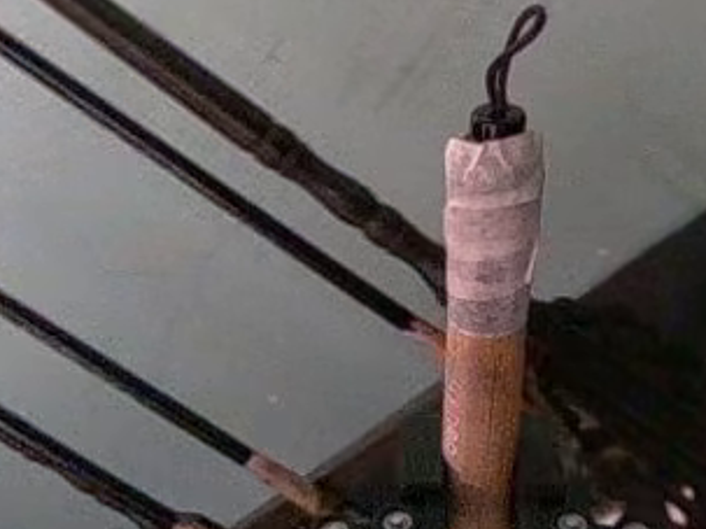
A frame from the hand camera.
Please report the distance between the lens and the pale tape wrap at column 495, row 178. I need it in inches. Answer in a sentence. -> Looking through the camera, the pale tape wrap at column 495, row 178 is about 4.4 inches away.
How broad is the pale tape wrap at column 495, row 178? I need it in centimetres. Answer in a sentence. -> A grasp on the pale tape wrap at column 495, row 178 requires a jaw opening of about 1.2 centimetres.
